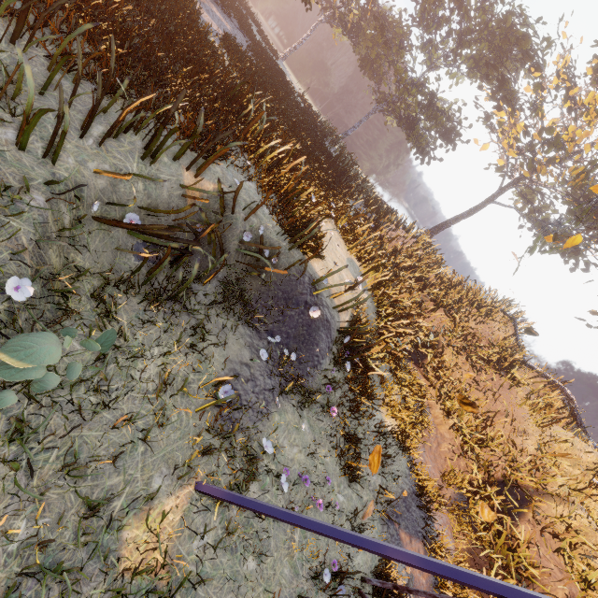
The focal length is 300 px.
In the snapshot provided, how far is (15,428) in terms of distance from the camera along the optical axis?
281 centimetres

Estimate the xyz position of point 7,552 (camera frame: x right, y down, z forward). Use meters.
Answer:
(-2.45, 2.13, 2.51)

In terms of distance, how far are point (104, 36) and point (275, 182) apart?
14.6 ft

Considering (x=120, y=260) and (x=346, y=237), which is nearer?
(x=120, y=260)

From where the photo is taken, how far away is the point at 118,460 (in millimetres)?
3436

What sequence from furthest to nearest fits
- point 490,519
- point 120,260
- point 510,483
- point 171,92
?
point 510,483 → point 171,92 → point 490,519 → point 120,260

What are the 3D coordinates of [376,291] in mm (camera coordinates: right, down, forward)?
(2987, -308, 11586)

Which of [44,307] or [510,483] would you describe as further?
[510,483]

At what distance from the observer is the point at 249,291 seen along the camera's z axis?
700 cm

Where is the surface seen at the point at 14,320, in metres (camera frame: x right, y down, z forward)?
(-2.78, 0.21, 2.92)

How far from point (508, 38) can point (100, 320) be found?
120 ft

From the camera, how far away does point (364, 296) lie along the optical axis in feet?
36.0

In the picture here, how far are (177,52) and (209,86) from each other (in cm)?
96

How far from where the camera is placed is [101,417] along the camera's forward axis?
3520mm

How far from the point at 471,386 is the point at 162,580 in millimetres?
14403

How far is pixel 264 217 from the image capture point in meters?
7.34

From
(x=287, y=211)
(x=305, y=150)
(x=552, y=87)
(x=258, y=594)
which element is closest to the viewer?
(x=258, y=594)

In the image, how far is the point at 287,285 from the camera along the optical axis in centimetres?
721

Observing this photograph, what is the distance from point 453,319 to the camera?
15656 millimetres

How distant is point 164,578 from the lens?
3.23 metres

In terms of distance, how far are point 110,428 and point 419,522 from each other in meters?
7.65

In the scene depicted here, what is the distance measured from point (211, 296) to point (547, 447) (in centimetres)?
1495

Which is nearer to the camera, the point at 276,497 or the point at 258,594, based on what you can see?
the point at 258,594
